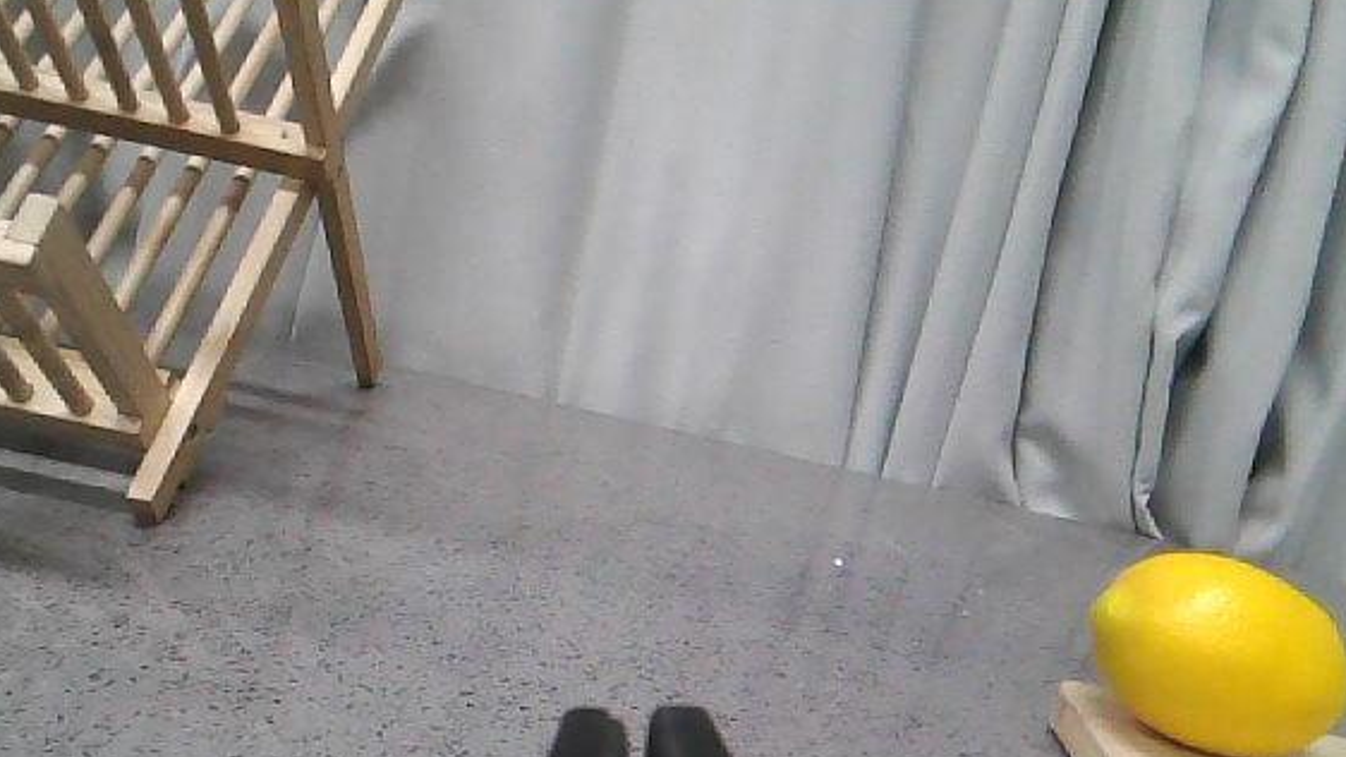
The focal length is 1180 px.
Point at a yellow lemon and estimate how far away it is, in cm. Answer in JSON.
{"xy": [1220, 657], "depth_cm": 37.4}
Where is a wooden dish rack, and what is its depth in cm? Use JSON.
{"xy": [87, 154], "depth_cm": 54.6}
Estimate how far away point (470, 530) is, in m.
0.52
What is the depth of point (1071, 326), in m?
0.74
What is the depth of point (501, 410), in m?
0.73
